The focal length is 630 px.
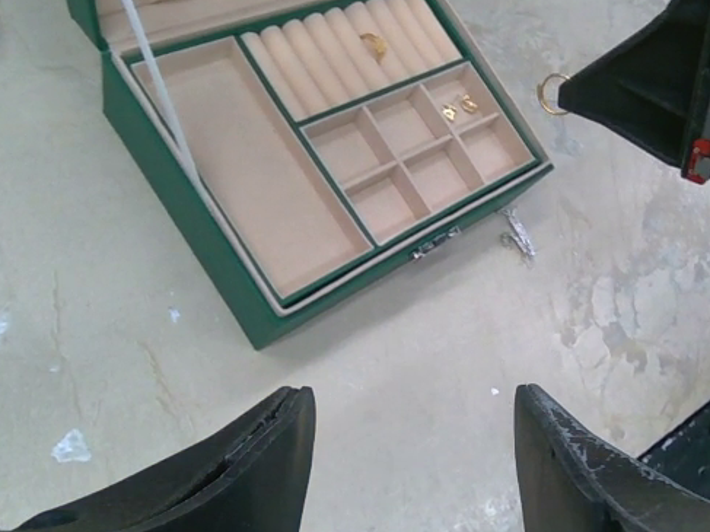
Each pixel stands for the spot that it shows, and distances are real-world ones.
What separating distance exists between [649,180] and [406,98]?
0.265 metres

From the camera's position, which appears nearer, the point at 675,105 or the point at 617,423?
the point at 675,105

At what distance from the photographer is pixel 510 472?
0.404m

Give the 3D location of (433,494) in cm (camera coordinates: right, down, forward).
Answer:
(4.9, 14.3, 38.2)

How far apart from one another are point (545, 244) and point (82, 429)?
0.334m

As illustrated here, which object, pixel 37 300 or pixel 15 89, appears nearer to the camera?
pixel 37 300

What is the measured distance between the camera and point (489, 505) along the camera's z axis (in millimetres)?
391

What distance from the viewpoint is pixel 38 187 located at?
37.3 centimetres

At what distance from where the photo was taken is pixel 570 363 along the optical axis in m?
0.447

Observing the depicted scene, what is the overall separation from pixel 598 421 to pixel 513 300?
0.110 meters

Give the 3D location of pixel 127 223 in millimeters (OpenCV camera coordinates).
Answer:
(-128, -24, 381)

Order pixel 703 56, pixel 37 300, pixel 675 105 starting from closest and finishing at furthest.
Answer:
pixel 703 56, pixel 675 105, pixel 37 300

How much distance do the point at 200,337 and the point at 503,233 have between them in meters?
0.230

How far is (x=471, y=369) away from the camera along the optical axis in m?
0.419

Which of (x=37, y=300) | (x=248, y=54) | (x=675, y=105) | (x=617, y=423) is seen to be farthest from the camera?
(x=617, y=423)

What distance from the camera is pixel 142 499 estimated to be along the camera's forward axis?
0.082 meters

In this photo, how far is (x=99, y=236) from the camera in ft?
1.227

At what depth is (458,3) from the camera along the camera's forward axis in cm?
52.9

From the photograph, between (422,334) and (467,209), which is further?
(422,334)

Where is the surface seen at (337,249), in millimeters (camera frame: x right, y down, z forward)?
(-9, -9, 364)

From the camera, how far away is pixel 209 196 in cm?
33.8

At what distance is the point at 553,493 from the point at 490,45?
49.4cm

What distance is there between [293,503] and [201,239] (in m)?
0.255
